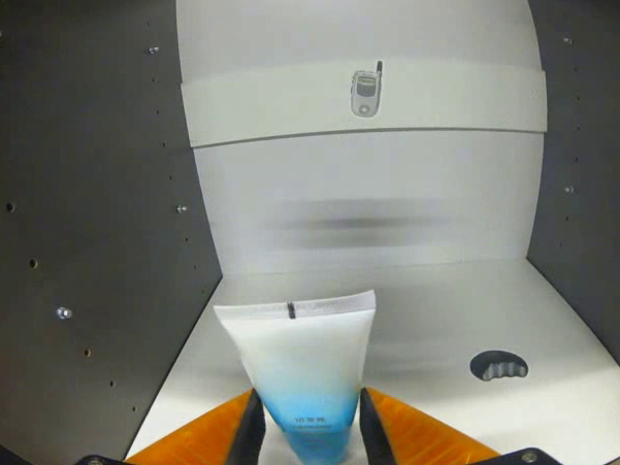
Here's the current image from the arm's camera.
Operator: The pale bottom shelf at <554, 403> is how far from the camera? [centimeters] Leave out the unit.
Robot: 14.9
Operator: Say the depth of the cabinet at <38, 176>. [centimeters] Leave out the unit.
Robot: 12.2
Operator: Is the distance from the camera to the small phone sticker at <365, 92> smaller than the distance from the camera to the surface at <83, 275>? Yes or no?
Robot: no
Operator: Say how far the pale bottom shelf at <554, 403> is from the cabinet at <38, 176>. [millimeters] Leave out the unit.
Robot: 332
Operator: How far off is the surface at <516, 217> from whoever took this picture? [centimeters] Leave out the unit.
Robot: 29.6
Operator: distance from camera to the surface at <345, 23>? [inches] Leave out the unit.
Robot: 9.4
